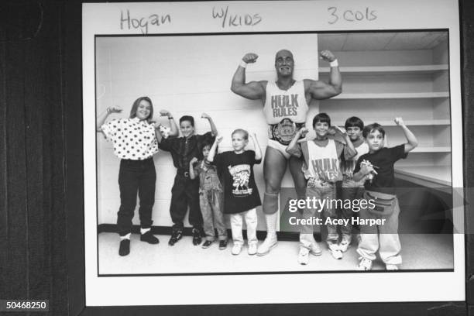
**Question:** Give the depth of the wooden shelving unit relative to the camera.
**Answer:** 9.5 ft

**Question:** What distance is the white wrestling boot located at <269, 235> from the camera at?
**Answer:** 9.7 ft

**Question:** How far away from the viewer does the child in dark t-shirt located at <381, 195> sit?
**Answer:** 9.5 ft

